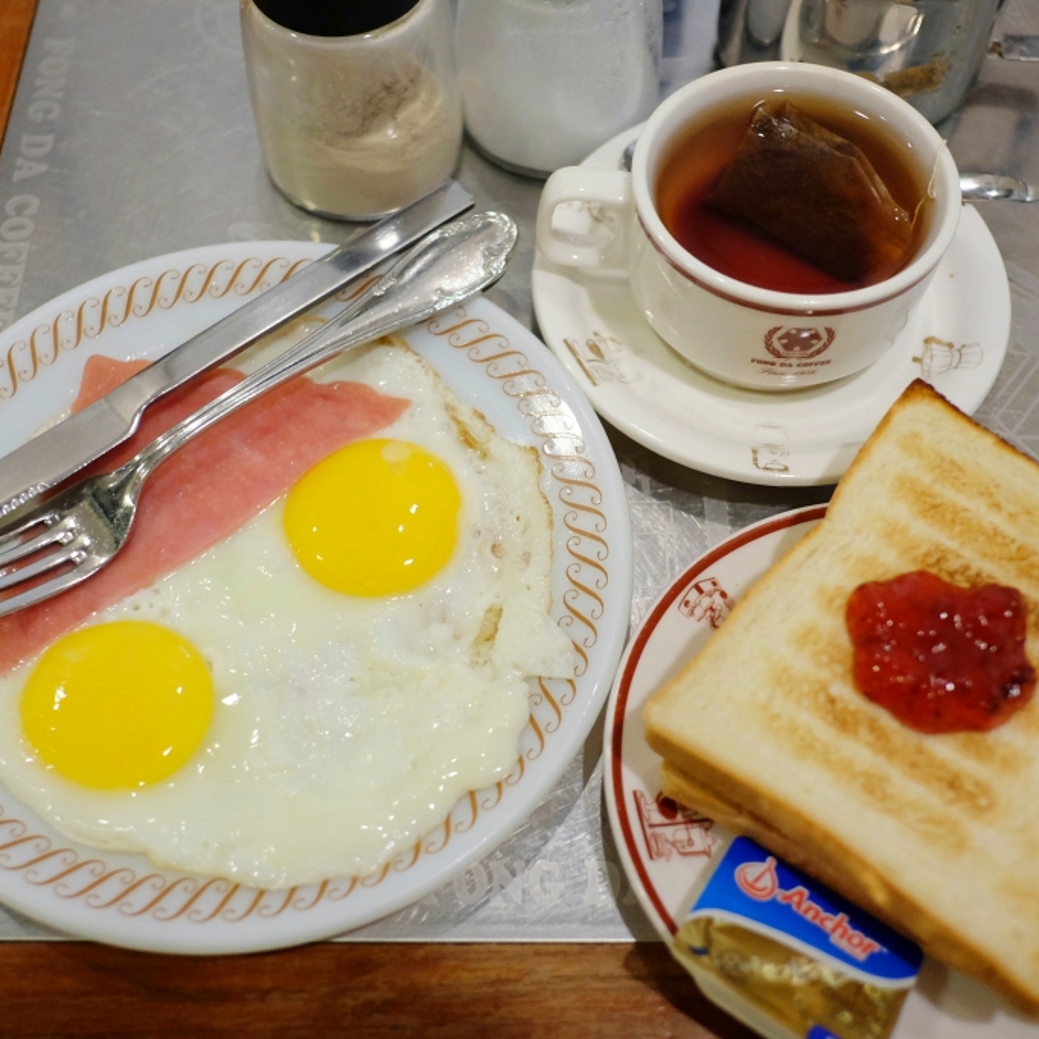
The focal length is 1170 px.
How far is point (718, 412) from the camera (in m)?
0.35
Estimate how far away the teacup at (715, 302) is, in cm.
34.3
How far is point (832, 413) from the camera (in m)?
0.35
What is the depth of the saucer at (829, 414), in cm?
36.5
